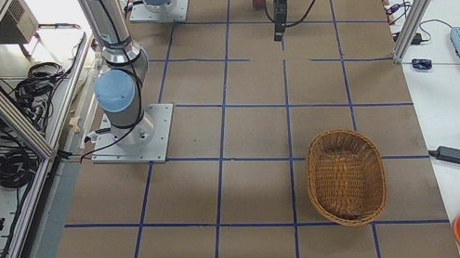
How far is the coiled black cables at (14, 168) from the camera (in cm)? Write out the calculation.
Physical size ≈ 21.4 cm
Edges: (5, 186), (22, 150)
Size in the image = √((22 - 5)² + (186 - 150)²) = 40 px
Focal length ≈ 340 px
Depth = focal length · physical size / size in the image = 340 · 21.4 / 40 = 181.9 cm
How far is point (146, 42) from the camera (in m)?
1.469
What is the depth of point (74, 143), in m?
2.195
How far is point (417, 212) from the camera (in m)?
1.079
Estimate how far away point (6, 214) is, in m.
1.793
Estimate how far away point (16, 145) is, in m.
1.919
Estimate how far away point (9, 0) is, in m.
1.637
